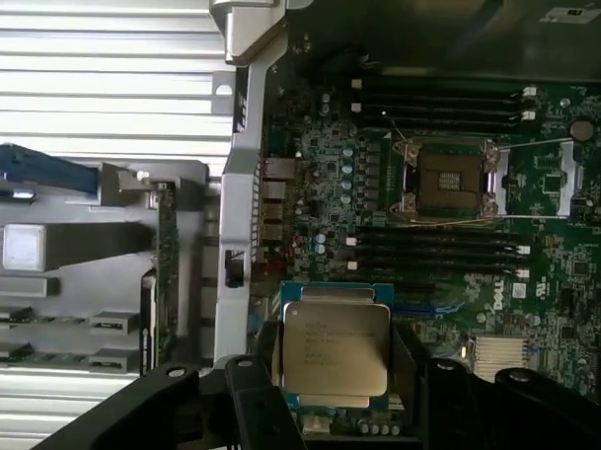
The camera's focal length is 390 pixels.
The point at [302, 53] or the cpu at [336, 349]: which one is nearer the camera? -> the cpu at [336, 349]
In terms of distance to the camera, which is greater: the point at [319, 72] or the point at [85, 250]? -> the point at [319, 72]
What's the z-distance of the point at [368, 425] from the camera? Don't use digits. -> thirty-four centimetres
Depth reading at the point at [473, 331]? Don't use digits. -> thirty-five centimetres
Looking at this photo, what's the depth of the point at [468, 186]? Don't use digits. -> thirty-five centimetres
